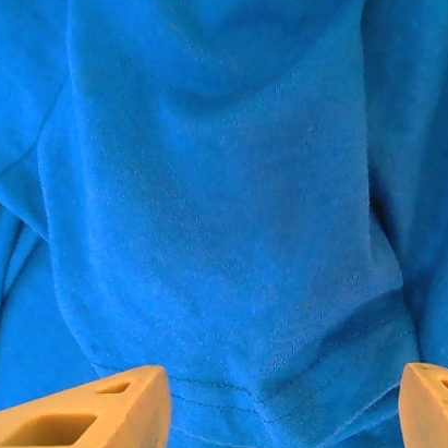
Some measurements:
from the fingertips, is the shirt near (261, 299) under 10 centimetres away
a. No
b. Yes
b. Yes
